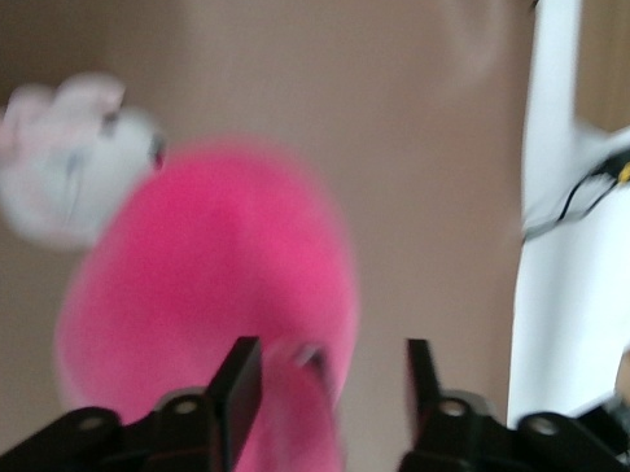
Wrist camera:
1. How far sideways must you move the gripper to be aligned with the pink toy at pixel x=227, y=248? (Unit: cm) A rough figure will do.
4 centimetres left to line up with the pink toy at pixel x=227, y=248.
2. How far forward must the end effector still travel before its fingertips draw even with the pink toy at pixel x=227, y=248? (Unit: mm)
33 millimetres along the approach axis.
